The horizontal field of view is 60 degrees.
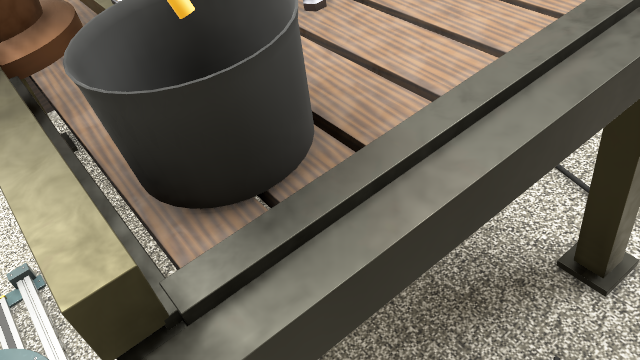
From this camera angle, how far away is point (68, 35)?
3.785ft

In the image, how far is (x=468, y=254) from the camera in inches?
64.94

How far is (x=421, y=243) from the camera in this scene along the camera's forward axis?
689 millimetres

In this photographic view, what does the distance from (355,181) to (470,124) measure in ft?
0.66

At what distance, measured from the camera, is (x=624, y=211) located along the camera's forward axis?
4.309 feet

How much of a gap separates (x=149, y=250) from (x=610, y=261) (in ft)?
4.64

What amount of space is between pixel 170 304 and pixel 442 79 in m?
0.52

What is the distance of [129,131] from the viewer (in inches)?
25.43

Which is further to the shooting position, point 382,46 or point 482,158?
point 382,46

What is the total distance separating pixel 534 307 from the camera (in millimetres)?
1487

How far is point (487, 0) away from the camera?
1011 millimetres

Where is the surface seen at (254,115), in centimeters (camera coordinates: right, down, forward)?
(-7.7, -7.6, 65.1)

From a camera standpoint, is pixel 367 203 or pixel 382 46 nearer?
pixel 367 203

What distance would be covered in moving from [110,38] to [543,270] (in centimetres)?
130.1

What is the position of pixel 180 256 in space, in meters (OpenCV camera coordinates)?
(-0.172, 0.094, 0.680)

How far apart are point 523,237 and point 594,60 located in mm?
913

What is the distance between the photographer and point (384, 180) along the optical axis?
2.349 feet

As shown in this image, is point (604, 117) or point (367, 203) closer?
point (367, 203)

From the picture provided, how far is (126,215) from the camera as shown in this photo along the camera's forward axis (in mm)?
2038

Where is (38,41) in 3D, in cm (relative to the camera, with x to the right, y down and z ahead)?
(-56.2, -27.7, 110.3)

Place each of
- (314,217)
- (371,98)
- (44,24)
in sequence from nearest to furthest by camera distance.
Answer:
(314,217) → (371,98) → (44,24)

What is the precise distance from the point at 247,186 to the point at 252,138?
7.4 centimetres

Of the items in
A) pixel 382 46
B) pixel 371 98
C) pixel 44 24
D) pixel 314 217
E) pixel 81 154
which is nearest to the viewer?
pixel 314 217
